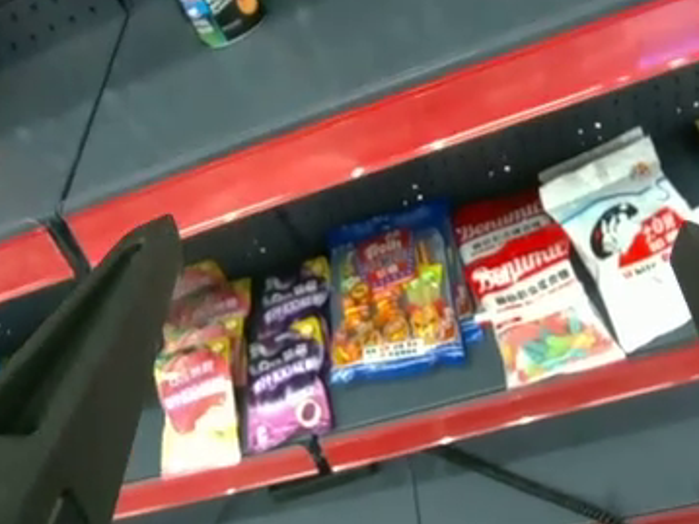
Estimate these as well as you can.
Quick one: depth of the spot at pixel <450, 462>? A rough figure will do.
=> I'd say 1070 mm.
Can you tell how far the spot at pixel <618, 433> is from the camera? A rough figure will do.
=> 993 mm from the camera.
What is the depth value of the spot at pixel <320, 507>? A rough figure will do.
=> About 1118 mm from the camera.
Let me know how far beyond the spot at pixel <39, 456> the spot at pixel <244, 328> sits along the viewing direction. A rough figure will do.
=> It's 806 mm farther away.
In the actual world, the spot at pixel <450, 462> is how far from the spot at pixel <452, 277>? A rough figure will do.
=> About 436 mm, straight-line.
